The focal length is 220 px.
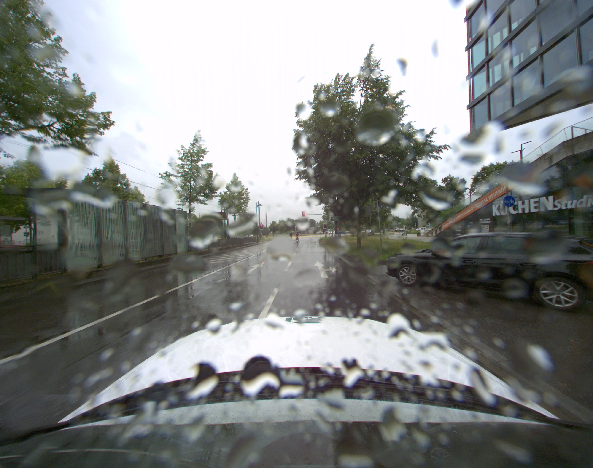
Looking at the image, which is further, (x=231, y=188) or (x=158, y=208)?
(x=231, y=188)

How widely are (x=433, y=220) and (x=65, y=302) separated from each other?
248 ft

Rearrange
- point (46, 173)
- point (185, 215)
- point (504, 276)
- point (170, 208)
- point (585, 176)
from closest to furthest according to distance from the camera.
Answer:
point (504, 276) < point (170, 208) < point (185, 215) < point (46, 173) < point (585, 176)

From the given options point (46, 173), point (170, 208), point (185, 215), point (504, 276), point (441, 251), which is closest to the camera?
point (504, 276)

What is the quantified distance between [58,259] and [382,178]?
1387 cm

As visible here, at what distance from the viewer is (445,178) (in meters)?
65.8

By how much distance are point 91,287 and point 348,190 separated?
12093mm

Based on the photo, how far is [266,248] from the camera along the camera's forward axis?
76.1 ft

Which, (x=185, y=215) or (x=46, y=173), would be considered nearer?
(x=185, y=215)

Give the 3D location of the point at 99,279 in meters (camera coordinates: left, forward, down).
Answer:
(6.73, 7.44, 1.55)

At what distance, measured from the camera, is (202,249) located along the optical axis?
16.2 metres

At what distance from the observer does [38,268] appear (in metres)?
6.32

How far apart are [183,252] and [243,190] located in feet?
41.4

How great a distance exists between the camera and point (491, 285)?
466 cm

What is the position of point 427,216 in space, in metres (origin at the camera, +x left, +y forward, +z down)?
(-38.49, 67.23, -4.91)

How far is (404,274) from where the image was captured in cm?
620

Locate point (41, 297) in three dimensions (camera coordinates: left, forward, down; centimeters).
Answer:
(665, 570, 164)

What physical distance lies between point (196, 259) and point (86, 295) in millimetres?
6556

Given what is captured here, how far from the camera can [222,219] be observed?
22.5 metres

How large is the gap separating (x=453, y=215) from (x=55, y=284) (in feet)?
105

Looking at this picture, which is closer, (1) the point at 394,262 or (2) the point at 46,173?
(1) the point at 394,262

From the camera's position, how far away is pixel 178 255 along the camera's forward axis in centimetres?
1313

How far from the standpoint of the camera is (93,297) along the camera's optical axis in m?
7.70
